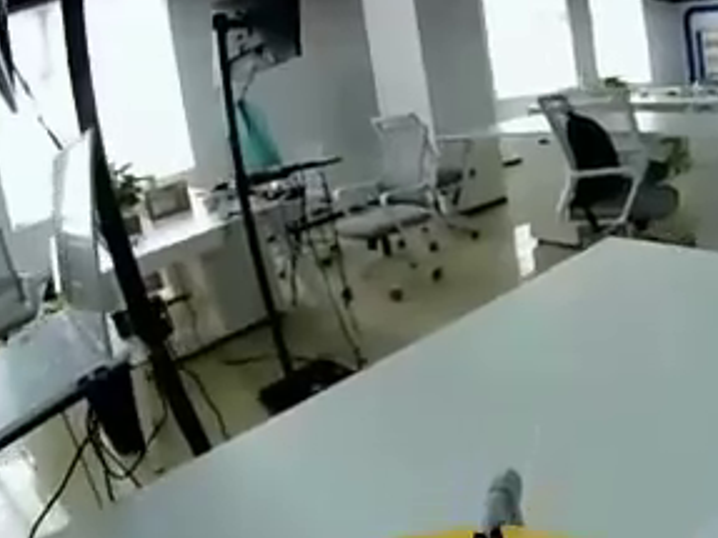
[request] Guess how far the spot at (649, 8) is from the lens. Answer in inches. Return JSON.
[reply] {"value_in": 185}
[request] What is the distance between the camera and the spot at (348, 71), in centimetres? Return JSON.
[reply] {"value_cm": 473}
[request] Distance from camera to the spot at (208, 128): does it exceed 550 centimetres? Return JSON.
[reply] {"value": false}
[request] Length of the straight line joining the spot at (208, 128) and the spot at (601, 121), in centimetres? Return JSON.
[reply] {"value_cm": 324}
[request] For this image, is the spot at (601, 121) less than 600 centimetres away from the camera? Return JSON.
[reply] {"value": true}
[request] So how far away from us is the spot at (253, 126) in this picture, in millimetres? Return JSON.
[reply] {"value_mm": 1712}
